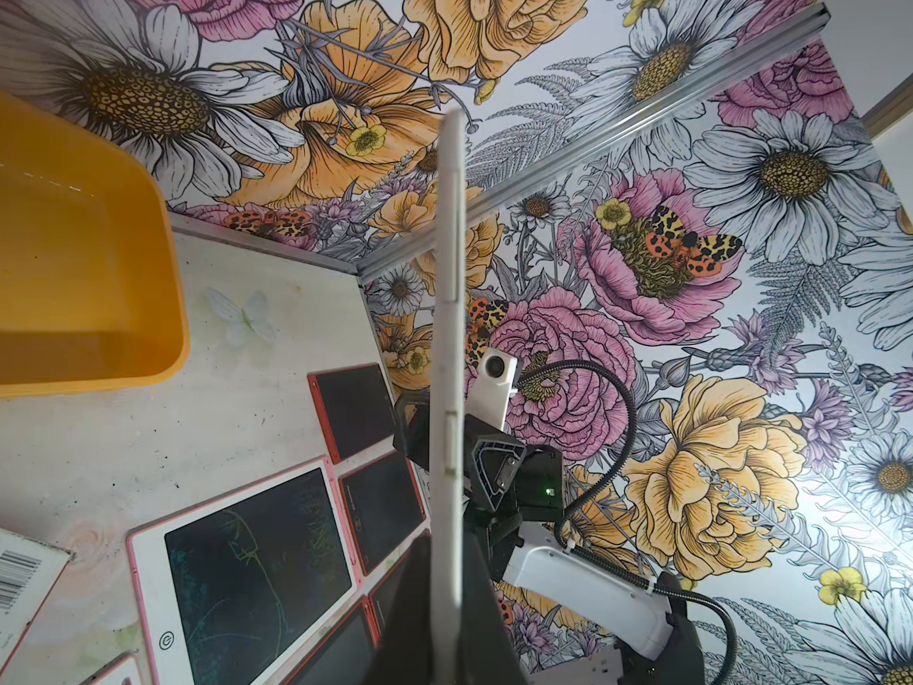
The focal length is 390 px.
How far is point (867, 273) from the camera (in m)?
0.639
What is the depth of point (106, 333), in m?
0.395
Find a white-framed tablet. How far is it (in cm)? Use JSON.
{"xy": [247, 574], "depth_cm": 44.8}
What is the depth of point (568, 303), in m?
0.818
